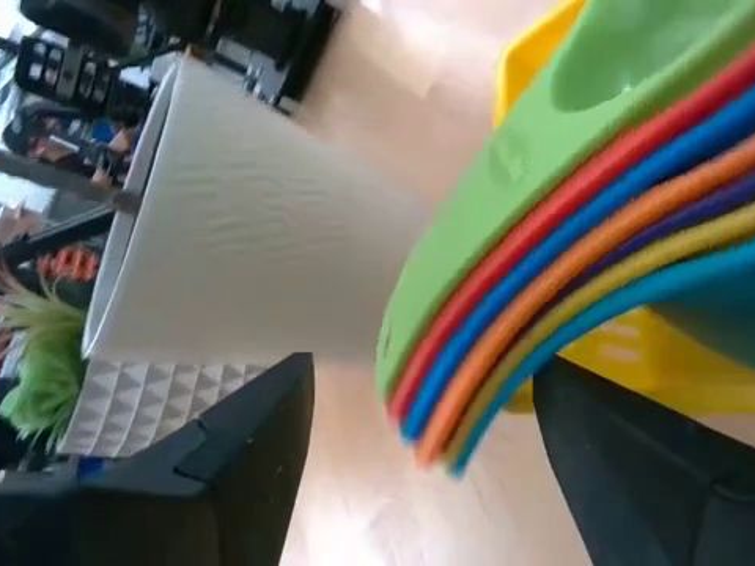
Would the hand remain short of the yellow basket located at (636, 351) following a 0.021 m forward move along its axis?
Yes
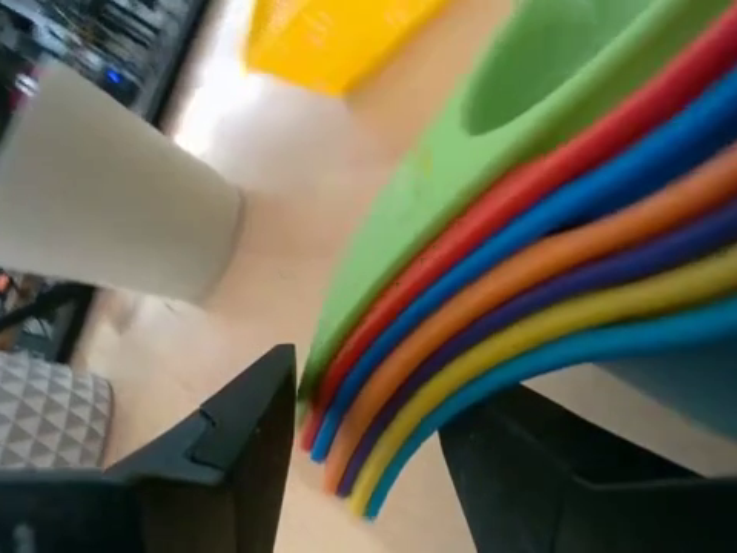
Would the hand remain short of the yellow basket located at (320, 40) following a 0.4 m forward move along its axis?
No
